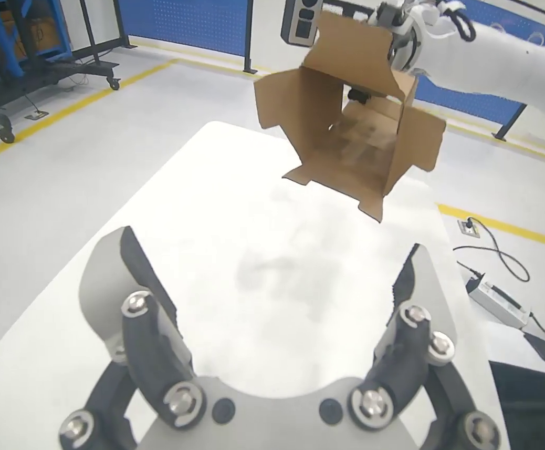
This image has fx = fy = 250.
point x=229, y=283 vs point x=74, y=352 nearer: point x=74, y=352
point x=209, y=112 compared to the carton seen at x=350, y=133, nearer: carton seen at x=350, y=133
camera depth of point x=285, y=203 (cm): 48.6
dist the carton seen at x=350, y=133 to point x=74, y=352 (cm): 38.2
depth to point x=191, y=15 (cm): 265.8
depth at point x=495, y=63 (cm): 31.1
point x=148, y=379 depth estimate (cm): 6.0
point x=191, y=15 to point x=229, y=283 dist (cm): 336.1
